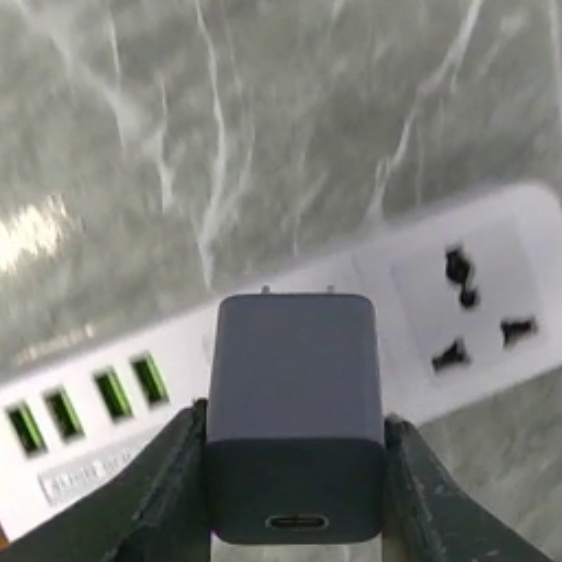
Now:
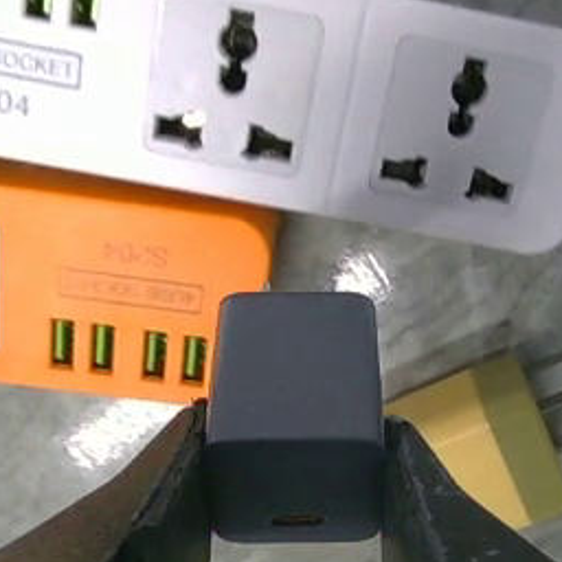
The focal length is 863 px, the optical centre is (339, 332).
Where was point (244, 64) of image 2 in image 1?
hidden
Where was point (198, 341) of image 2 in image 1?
out of view
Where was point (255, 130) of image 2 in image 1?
hidden
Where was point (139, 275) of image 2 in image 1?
out of view
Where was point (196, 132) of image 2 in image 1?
hidden
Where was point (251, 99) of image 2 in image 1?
hidden
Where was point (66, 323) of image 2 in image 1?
out of view
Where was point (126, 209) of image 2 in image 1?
out of view
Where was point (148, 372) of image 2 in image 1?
out of view
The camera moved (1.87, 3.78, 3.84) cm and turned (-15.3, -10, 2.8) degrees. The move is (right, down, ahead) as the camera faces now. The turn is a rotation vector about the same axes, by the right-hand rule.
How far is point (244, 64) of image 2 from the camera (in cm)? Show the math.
In image 1: hidden, so can't triangulate
Depth ≈ 17.9 cm
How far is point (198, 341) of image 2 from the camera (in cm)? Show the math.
In image 1: out of view, so can't triangulate
Depth ≈ 20.4 cm
